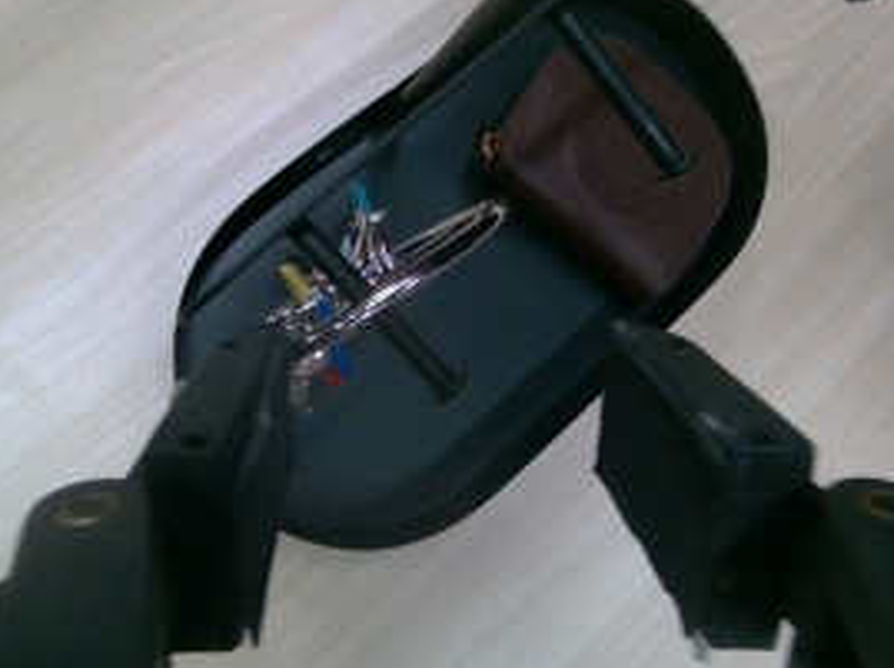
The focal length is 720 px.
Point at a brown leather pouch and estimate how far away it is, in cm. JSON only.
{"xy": [573, 167], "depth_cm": 29.9}
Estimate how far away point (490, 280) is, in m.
0.322
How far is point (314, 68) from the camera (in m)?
0.310
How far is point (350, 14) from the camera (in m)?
0.314
